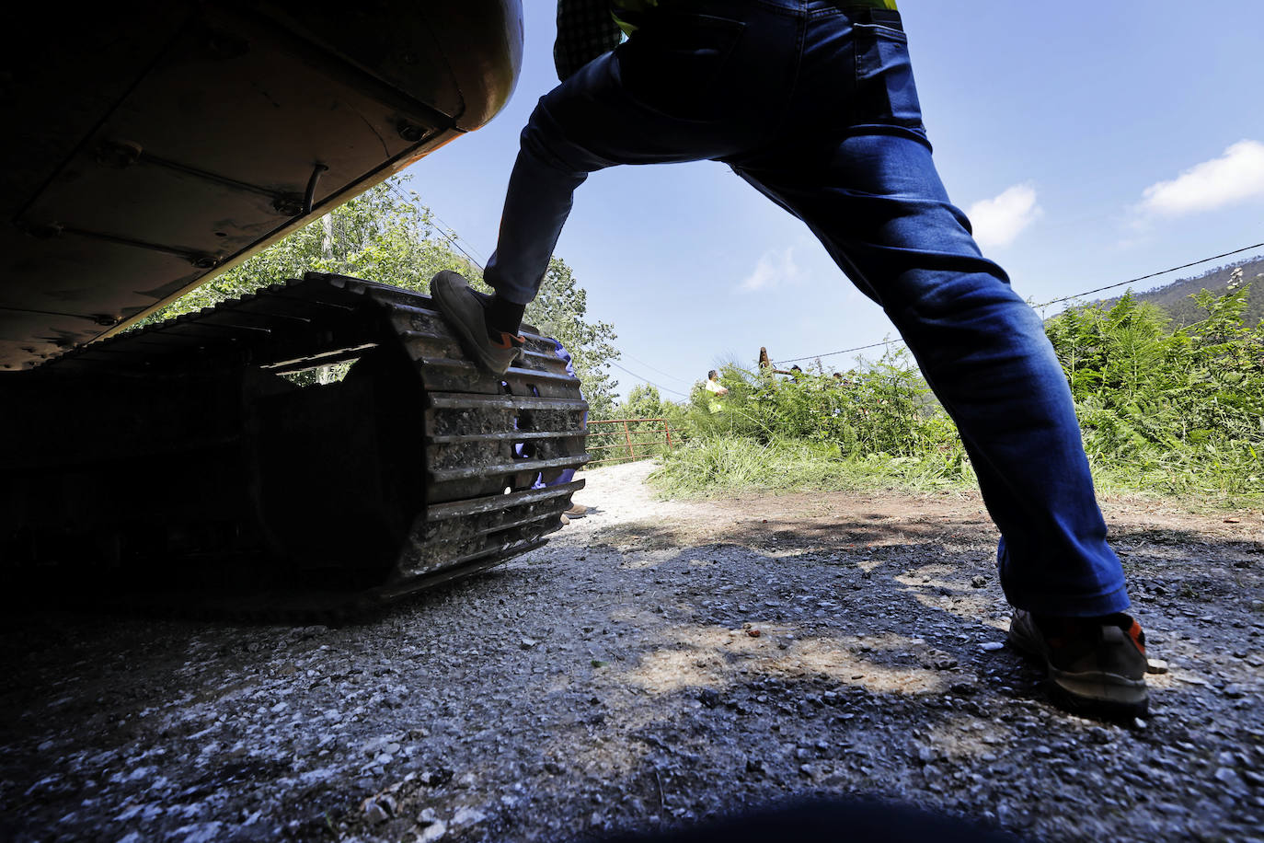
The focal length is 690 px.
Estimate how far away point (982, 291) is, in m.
1.028
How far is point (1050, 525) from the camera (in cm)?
96.9
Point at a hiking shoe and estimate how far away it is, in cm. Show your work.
Pixel: (1088, 660)
Opposite edges: (1011, 620), (1149, 698)
Span in pixels = sqrt((1149 - 1011)^2 + (698 - 620)^2) = 159 px
Real span: about 21.5 cm
Distance = focal length * real span / span in pixels = 690 * 21.5 / 159 = 93.3 cm
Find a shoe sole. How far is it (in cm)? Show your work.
Pixel: (1085, 684)
Opposite edges: (1009, 640), (1144, 714)
Span in pixels = sqrt((1144 - 1009)^2 + (714 - 640)^2) = 154 px
Real span: about 20.5 cm
Distance = focal length * real span / span in pixels = 690 * 20.5 / 154 = 91.9 cm
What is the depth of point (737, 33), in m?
1.040
